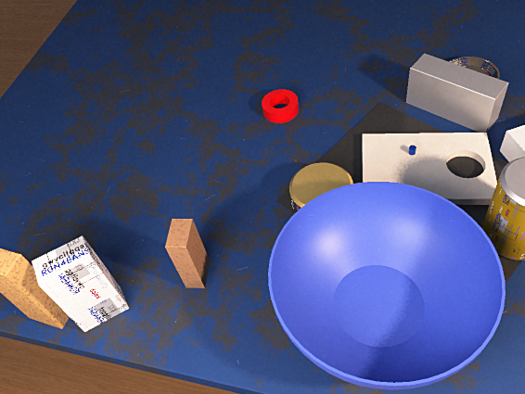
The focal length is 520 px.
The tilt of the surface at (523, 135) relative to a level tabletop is 0°.
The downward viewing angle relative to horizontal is 52°.
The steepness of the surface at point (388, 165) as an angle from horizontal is 0°.
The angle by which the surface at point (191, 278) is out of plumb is 0°.
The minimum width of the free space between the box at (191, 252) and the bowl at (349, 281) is 3.7 inches.
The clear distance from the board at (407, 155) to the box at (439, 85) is 0.3 inches.
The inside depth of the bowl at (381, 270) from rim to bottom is 3.2 inches.
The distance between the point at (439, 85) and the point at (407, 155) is 4.5 inches.
